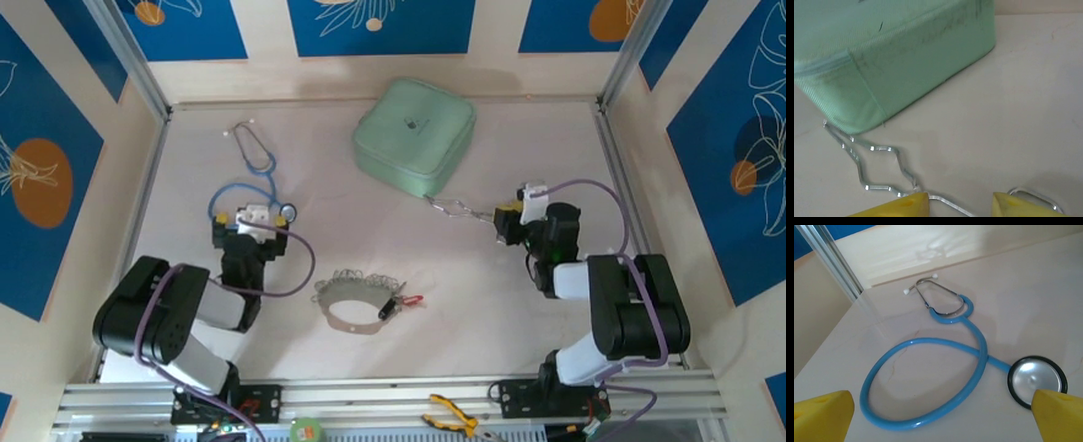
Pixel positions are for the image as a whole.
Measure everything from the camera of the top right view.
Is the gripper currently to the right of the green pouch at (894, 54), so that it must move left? yes
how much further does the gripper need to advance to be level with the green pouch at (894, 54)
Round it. ~0.14m
